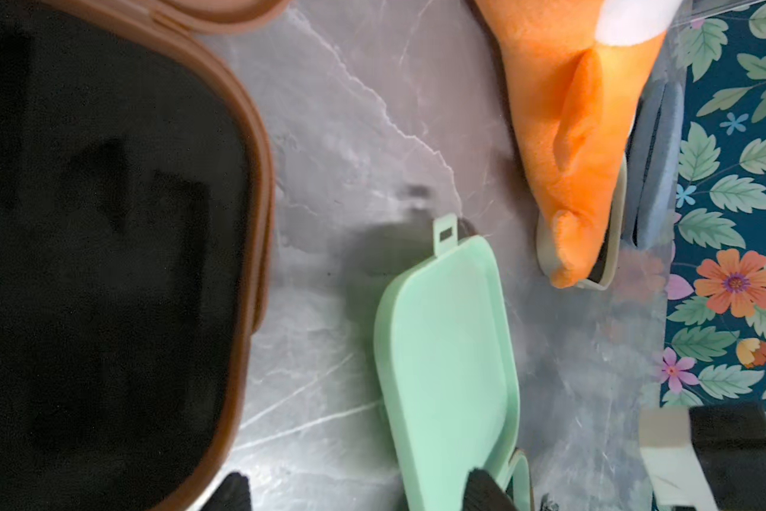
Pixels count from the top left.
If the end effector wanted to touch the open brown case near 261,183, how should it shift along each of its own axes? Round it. You'd move 3 cm left, 6 cm up and 4 cm forward.
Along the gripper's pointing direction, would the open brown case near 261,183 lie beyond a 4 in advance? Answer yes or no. No
